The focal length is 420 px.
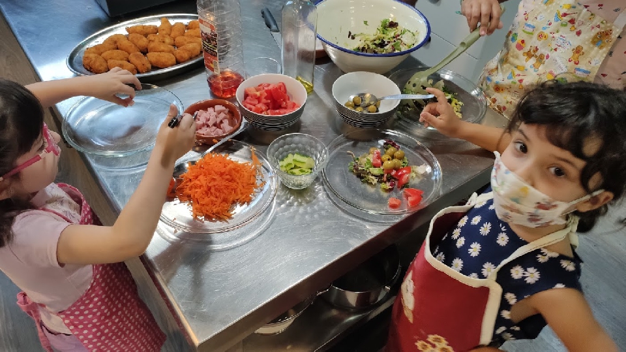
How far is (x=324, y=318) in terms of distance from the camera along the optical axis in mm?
1482

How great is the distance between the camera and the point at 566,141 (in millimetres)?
768

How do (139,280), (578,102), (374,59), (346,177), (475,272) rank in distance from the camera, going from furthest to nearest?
(139,280), (374,59), (346,177), (475,272), (578,102)

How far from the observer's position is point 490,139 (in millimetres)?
1238

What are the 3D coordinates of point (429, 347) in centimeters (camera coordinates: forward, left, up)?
(113, -32, -46)

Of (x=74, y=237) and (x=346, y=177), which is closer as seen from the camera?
(x=74, y=237)

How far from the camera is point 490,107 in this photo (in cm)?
151

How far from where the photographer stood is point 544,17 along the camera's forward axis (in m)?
1.43

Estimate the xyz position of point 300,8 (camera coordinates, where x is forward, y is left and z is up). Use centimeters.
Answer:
(132, 4, 53)

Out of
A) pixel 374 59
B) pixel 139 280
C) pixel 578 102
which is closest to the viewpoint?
pixel 578 102

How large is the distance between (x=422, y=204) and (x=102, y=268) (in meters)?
0.83

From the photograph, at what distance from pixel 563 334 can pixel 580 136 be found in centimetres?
38

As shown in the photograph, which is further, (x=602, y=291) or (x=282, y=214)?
(x=602, y=291)

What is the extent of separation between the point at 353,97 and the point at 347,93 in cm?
6

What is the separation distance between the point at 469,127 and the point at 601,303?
1374 mm

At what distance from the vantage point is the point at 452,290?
0.98 metres

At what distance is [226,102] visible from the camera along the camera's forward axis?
1252 mm

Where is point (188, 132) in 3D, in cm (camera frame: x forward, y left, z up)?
(93, 28, 10)

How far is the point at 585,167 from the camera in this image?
76cm

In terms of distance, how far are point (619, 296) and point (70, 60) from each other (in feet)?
8.41

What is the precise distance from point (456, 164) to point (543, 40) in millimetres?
599

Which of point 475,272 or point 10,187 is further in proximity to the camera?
point 475,272

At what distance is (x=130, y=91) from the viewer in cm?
121
